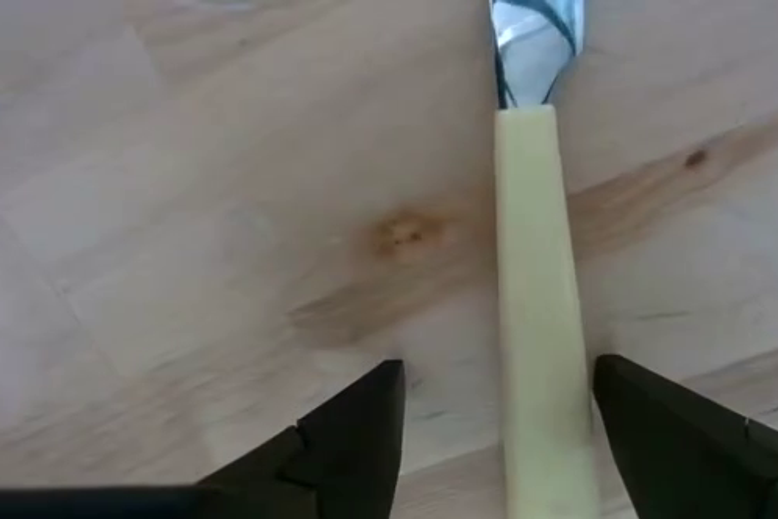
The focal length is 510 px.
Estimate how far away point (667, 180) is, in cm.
8.8
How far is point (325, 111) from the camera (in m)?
0.086
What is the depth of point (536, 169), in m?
0.086
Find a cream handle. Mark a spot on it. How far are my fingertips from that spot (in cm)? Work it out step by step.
Where the fingertips would meet: at (499, 375), depth ≈ 11.0 cm
Cream handle: at (553, 518), depth ≈ 10.4 cm
Ahead = object depth - fingertip depth = 10.4 - 11.0 = -0.6 cm
Right of the fingertips ≈ 1.1 cm
Down from the fingertips ≈ 2.9 cm
Total distance = √(ahead² + right² + down²) = √((-0.6)² + 1.1² + 2.9²) = 3.2 cm
